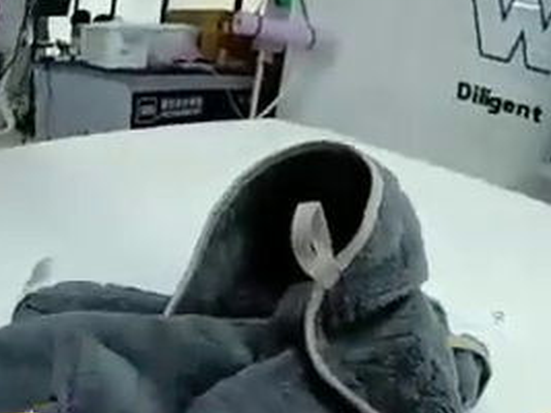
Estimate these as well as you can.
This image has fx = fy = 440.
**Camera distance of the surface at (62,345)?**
0.15 metres

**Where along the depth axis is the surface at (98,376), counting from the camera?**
0.14 metres

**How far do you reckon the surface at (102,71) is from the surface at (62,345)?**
2.26 metres

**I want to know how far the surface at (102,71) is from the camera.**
2.10 metres

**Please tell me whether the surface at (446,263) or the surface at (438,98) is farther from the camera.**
the surface at (438,98)

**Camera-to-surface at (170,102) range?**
2.28 metres

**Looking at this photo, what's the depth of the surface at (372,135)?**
2.64 metres

